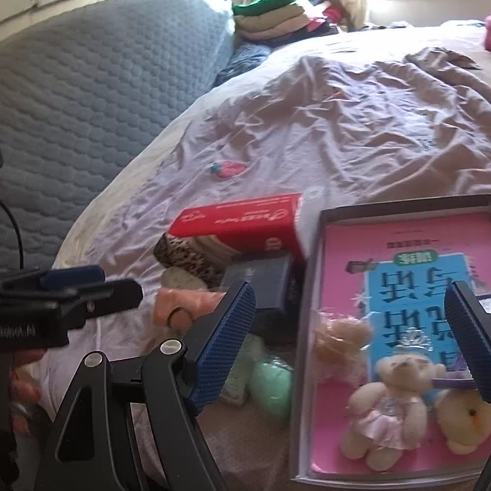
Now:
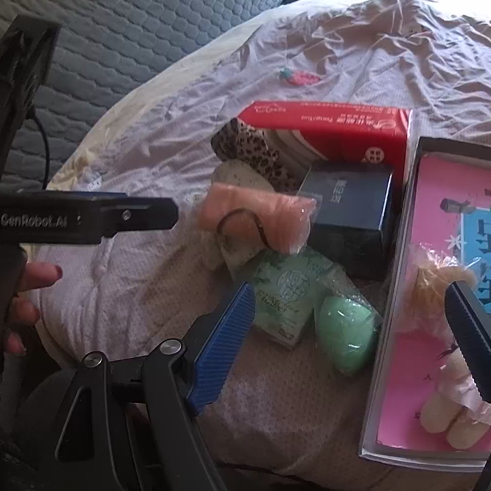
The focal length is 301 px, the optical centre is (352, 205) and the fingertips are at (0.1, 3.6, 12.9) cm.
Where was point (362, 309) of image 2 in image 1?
[276, 369]
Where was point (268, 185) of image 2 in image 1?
[201, 282]
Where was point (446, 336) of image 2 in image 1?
[350, 380]
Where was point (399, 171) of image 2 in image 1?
[297, 252]
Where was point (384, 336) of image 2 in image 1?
[299, 387]
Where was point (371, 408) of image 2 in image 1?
[297, 443]
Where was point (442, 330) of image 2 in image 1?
[346, 376]
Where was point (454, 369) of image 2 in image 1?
[355, 407]
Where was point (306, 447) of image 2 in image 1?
[266, 479]
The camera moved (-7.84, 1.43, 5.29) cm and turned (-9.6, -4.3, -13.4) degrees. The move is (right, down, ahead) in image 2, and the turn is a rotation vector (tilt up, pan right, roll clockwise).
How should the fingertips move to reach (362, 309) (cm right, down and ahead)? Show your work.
Match in image 1: (276, 369)
Lens distortion: too large to triangulate
Depth by eye ≈ 19.3 cm
Right of the camera ≈ 0.7 cm
Down from the camera ≈ 7.0 cm
From the fingertips = (right, down, depth) − fingertips = (0.7, 7.0, 19.3) − (0.1, 3.6, 12.9) = (0.6, 3.4, 6.4) cm
Would closing now pinch that exact spot? no
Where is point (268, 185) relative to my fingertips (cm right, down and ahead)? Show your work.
Match in image 1: (201, 282)
Lens distortion: too large to triangulate
Depth by eye ≈ 25.8 cm
Right of the camera ≈ -7.4 cm
Down from the camera ≈ -1.7 cm
From the fingertips = (right, down, depth) − fingertips = (-7.4, -1.7, 25.8) − (0.1, 3.6, 12.9) = (-7.5, -5.3, 12.9) cm
Would closing now pinch that exact spot? no
